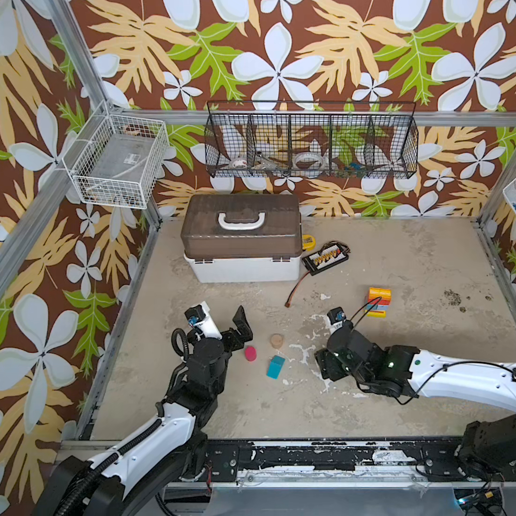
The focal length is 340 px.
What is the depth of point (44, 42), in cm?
73.0
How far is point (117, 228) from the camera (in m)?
1.040
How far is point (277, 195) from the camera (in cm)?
118.1
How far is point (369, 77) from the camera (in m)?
0.875
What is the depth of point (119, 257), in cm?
104.3
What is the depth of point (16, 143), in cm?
65.1
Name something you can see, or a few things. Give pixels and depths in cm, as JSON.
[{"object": "teal triangular block", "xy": [274, 365], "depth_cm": 88.6}, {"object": "brown lid white toolbox", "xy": [245, 238], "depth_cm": 89.1}, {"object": "white wire basket", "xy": [116, 161], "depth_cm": 86.9}, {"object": "red black cable", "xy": [288, 303], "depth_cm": 101.2}, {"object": "black charging board", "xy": [332, 253], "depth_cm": 111.0}, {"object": "black base rail", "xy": [393, 460], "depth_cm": 76.5}]
